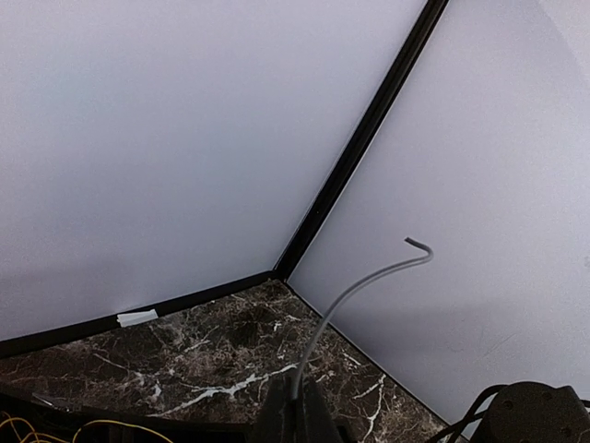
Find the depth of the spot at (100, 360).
30.4 cm
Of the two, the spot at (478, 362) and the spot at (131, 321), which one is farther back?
the spot at (478, 362)
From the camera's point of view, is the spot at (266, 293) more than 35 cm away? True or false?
true
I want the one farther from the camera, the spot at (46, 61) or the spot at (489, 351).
the spot at (489, 351)
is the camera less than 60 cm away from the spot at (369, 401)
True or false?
true
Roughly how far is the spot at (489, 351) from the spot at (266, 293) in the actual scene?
45.5 cm
